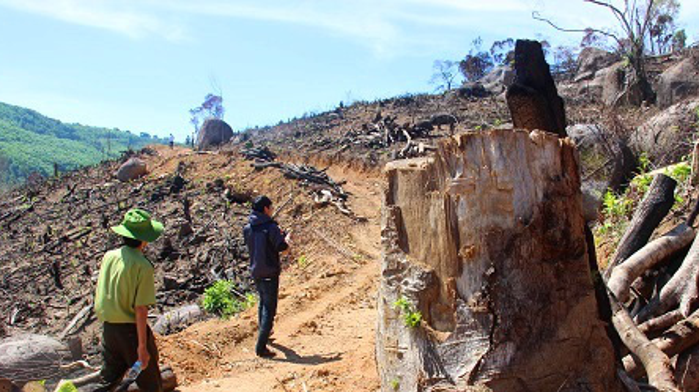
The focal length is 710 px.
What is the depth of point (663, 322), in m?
4.441
